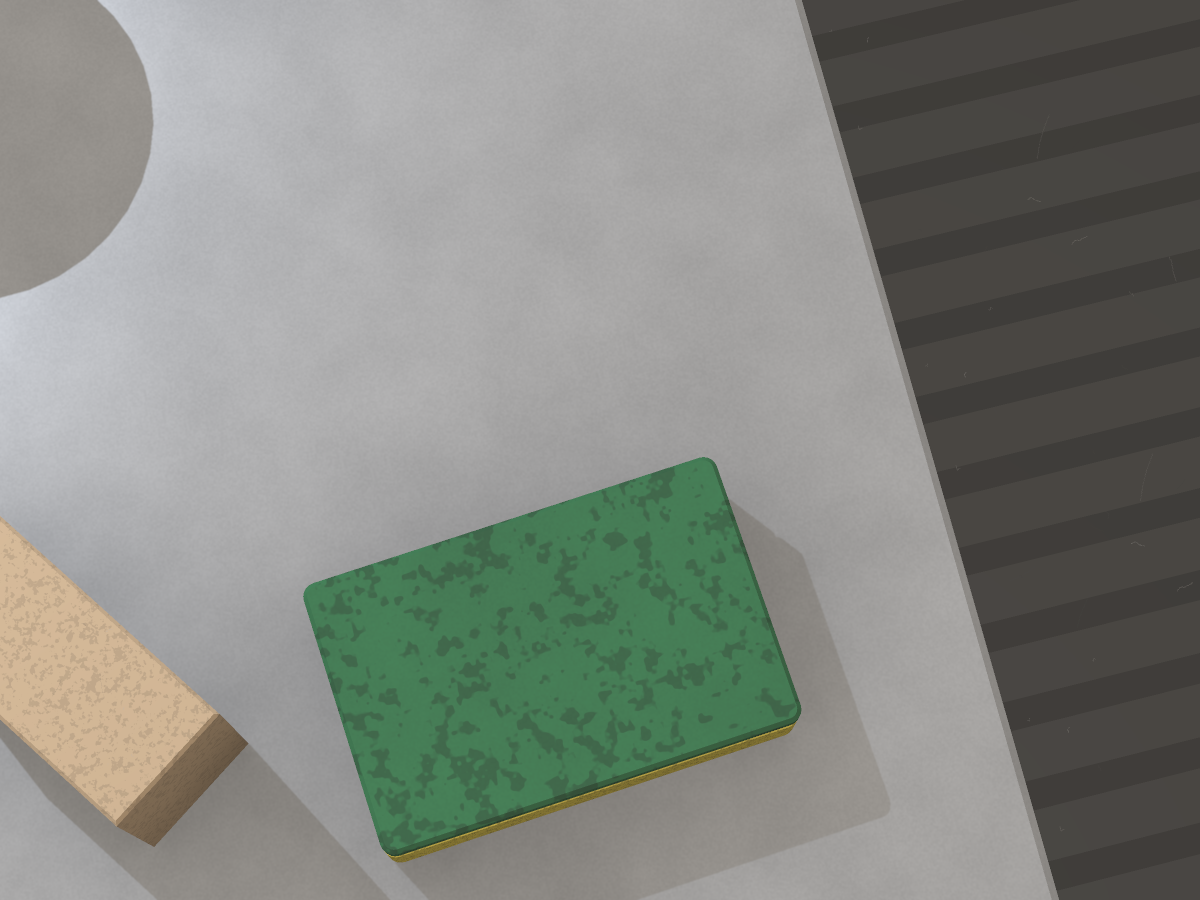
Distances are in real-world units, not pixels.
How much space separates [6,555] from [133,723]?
46mm

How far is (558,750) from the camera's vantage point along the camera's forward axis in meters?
0.601

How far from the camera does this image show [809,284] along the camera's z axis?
0.651 m

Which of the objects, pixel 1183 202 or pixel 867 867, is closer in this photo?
pixel 867 867

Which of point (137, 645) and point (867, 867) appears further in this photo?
point (867, 867)

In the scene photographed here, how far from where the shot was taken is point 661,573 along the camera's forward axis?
2.002 feet

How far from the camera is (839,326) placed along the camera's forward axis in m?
0.649

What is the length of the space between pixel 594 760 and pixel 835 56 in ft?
3.314

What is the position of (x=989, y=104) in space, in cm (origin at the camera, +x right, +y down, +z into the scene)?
(22.1, -19.6, 155.2)

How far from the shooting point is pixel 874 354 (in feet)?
2.125

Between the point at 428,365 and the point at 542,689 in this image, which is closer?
the point at 542,689

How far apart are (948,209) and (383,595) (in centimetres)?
97.5

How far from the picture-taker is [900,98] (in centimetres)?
155.3

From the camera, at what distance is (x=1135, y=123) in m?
1.550

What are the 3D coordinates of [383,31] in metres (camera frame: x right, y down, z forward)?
(-0.053, -0.102, 0.665)

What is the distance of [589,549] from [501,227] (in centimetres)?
8.9

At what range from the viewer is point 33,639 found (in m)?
0.578
